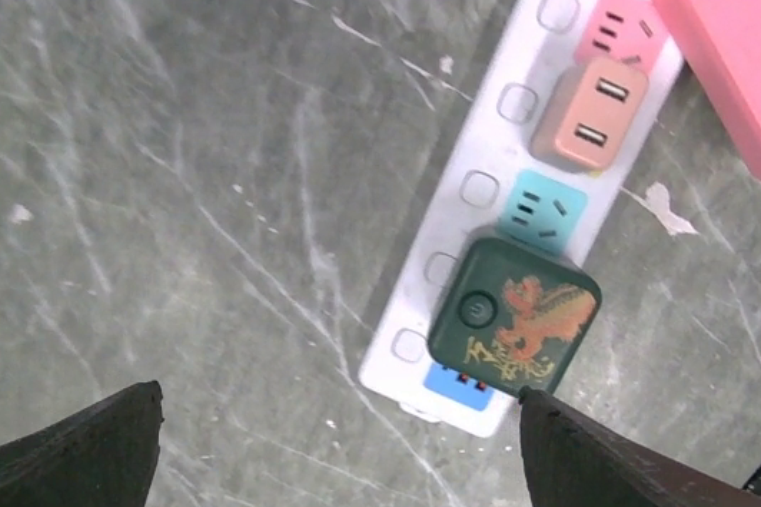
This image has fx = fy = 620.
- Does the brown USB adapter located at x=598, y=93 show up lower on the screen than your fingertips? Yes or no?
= No.
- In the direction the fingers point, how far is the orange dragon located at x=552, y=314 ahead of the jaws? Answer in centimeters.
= 7.7
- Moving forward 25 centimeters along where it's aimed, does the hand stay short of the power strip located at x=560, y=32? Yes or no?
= No.
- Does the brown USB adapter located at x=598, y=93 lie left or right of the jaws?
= right
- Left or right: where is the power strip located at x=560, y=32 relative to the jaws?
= right
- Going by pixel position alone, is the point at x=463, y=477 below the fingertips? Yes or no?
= Yes.
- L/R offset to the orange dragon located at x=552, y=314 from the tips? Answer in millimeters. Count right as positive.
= +80
